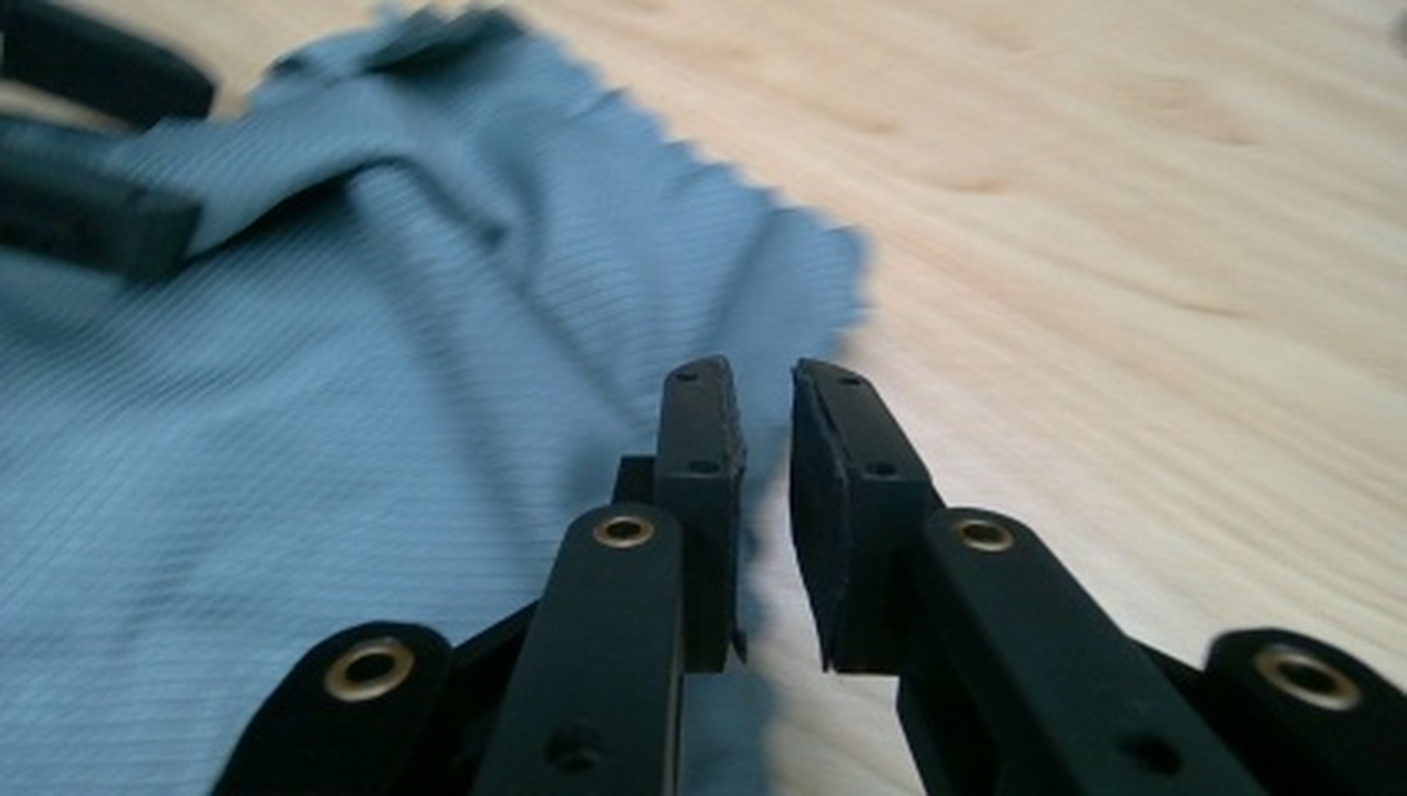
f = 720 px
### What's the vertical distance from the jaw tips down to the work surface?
1.4 inches.

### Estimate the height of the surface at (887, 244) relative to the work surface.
0.0 inches.

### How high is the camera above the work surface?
5.4 inches.

